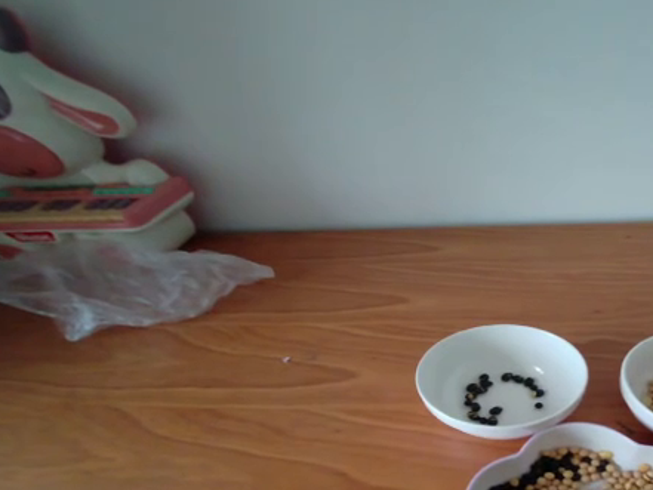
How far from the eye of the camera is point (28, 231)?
25.49 inches

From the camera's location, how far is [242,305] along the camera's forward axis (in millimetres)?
538

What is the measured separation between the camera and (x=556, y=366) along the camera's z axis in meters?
0.28

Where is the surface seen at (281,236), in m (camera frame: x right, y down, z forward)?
(-0.052, -0.009, 0.687)

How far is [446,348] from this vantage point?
12.39 inches

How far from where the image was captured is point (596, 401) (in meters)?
0.28

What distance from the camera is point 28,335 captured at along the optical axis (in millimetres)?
599

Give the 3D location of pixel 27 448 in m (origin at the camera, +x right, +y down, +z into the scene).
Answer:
(-0.235, 0.216, 0.406)

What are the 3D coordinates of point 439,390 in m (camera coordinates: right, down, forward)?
(0.073, 0.131, 0.299)

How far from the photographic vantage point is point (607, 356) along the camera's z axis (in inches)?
12.56

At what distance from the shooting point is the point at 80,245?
63.1cm

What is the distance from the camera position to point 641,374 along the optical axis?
26.7cm
